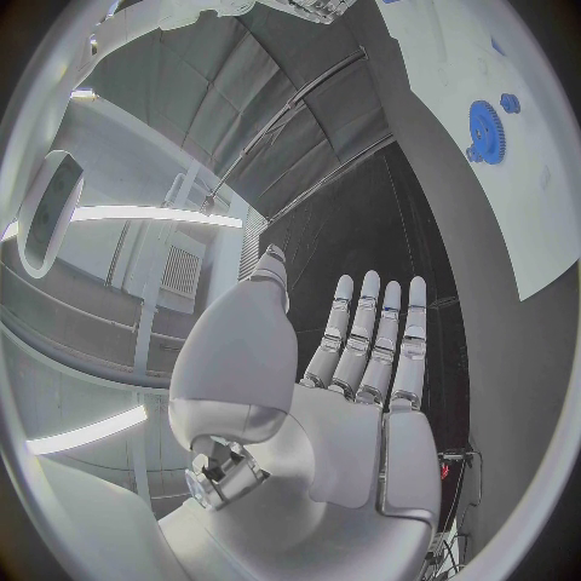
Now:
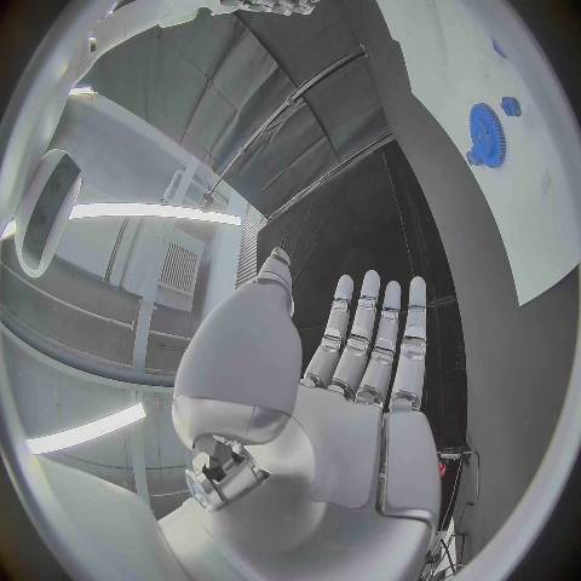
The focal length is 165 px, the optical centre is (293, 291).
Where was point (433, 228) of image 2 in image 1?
[435, 228]
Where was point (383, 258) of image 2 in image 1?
[383, 259]
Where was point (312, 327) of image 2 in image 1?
[314, 329]
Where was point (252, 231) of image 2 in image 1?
[253, 234]
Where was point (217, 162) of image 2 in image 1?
[218, 165]
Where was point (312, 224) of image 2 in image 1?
[314, 226]
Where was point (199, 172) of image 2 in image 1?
[200, 175]
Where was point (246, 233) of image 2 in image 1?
[247, 235]
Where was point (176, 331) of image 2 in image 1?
[177, 333]
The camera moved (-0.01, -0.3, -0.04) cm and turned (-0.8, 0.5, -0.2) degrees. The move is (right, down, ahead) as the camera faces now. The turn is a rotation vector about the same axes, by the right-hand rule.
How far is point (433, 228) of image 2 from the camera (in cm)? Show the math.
Match in image 1: (435, 228)
Lens distortion: too large to triangulate
Depth: about 58.6 cm
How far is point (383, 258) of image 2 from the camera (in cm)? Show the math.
Match in image 1: (383, 259)
Lens distortion: too large to triangulate
Depth: about 71.9 cm
